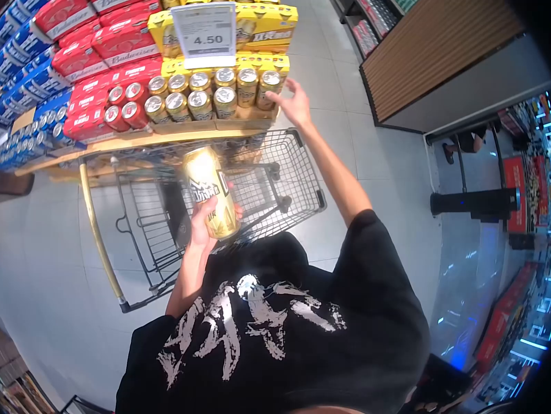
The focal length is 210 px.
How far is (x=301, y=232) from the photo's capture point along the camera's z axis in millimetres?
1535

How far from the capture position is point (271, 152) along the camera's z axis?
1.01m

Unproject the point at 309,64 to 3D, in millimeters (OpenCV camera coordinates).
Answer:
(407, -1548, 1916)

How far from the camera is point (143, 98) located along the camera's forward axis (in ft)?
1.54

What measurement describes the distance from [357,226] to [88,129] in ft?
2.64

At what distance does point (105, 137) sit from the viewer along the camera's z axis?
20.78 inches

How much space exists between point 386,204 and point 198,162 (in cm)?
184.2

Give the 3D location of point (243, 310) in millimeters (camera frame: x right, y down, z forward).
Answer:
(-51, 177, 327)

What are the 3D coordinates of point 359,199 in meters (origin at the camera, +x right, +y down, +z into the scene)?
(0.172, -0.014, 0.407)

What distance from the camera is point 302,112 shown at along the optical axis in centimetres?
43.9

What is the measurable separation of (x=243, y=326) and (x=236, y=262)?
267 mm

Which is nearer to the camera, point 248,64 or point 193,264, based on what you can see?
point 193,264

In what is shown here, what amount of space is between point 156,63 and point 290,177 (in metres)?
0.77

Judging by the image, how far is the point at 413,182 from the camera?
162.6 cm

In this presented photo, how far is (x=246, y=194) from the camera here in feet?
3.38

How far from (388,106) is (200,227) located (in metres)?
1.59

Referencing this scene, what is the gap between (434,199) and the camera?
161.5cm

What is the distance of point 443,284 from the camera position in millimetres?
1660

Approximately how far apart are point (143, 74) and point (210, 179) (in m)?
0.47
